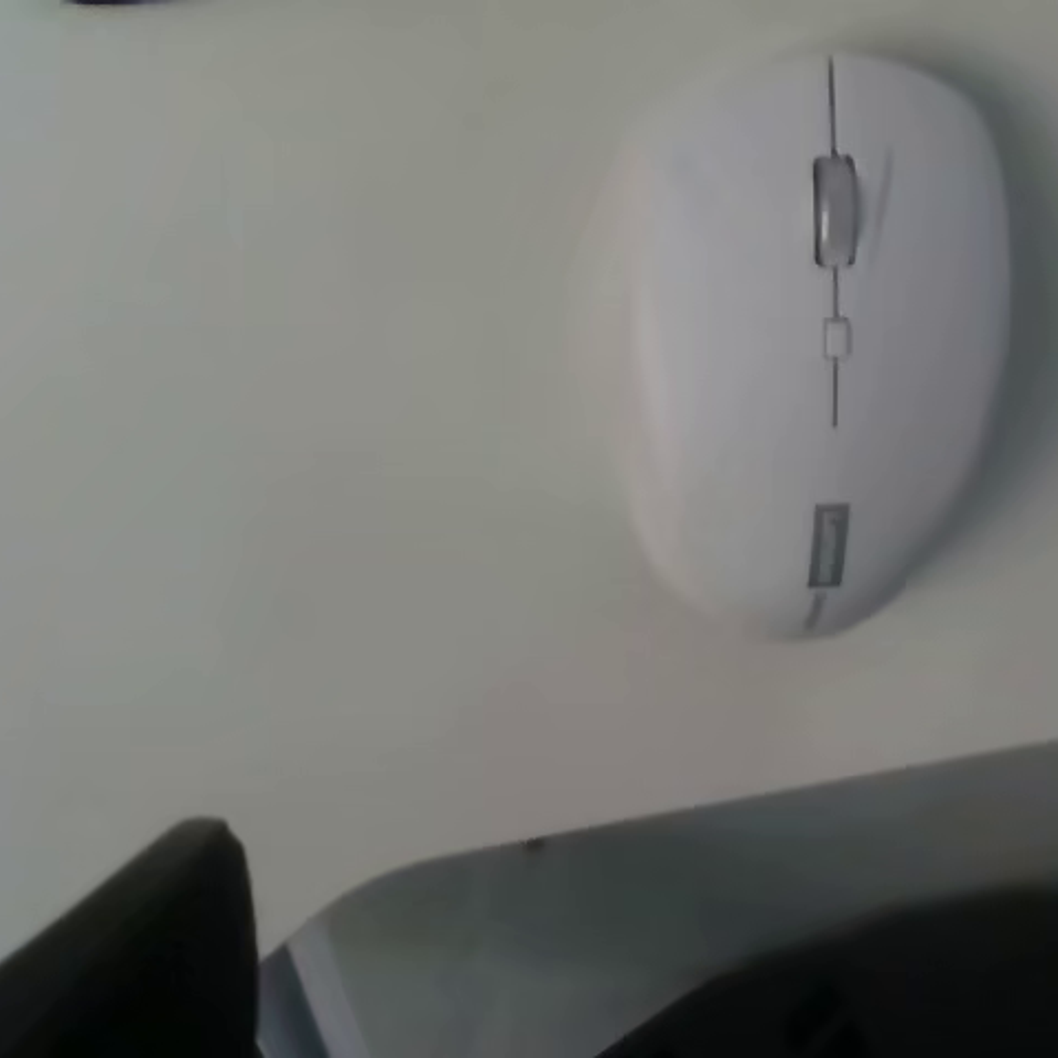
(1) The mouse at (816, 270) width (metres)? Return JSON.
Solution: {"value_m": 0.061}
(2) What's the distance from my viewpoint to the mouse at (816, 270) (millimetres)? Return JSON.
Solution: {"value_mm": 207}
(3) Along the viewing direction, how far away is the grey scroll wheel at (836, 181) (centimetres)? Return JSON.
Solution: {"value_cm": 20.6}
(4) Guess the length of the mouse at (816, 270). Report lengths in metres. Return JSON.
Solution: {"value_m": 0.095}
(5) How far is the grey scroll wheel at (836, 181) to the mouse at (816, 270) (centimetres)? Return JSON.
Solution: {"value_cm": 1.4}
